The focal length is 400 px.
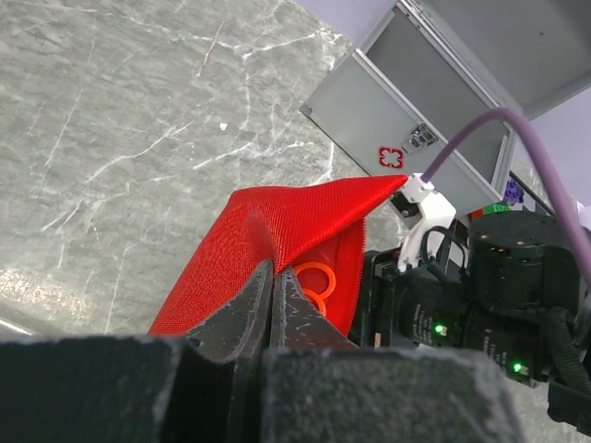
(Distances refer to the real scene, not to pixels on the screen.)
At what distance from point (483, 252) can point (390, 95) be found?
0.249m

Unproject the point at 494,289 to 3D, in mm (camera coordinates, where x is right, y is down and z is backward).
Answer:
(130, 44, -255)

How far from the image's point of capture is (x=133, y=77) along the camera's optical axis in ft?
1.339

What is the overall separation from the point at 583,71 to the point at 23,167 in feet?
2.117

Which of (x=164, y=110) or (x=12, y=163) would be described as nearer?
(x=12, y=163)

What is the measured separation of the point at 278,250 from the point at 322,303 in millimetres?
81

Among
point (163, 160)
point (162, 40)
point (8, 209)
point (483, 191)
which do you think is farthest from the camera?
point (483, 191)

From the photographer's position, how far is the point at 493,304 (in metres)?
0.260

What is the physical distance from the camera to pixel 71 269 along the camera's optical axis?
0.322 m

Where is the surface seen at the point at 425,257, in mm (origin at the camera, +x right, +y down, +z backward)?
(110, 30, -335)

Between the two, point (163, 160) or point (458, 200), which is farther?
point (458, 200)

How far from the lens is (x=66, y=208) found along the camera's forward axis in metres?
0.335

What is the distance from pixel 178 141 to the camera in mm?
411

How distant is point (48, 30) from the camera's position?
378 millimetres

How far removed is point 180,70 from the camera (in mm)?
441

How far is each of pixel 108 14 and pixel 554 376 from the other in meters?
0.513

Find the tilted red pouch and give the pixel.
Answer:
[295,217]

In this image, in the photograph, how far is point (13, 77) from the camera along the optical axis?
13.69 inches
